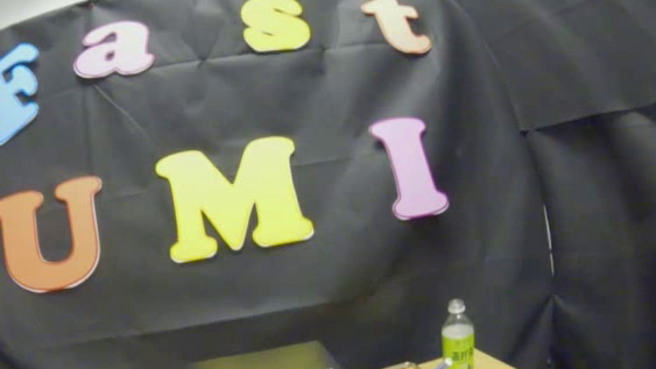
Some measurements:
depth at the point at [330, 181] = 927 mm
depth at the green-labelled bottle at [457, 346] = 558 mm
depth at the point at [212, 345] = 738 mm
